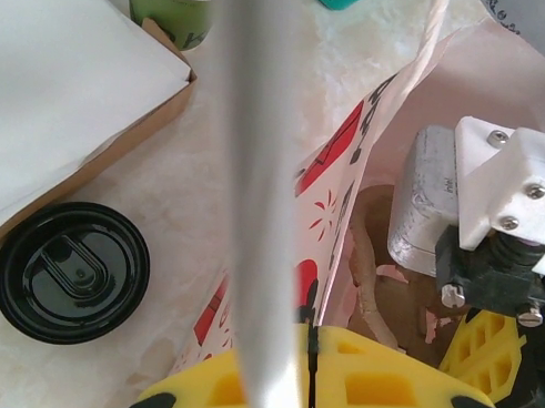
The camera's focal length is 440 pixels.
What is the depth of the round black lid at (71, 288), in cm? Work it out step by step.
Real size ≈ 9.0 cm
Endpoints: (71, 202), (71, 344)
Apparent size = 344 − 202 = 142 px
Distance from the camera = focal length × real size ÷ apparent size = 440 × 9.0 ÷ 142 = 27.9 cm
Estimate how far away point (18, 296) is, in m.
0.266
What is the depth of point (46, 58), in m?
0.296
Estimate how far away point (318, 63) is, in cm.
44.9
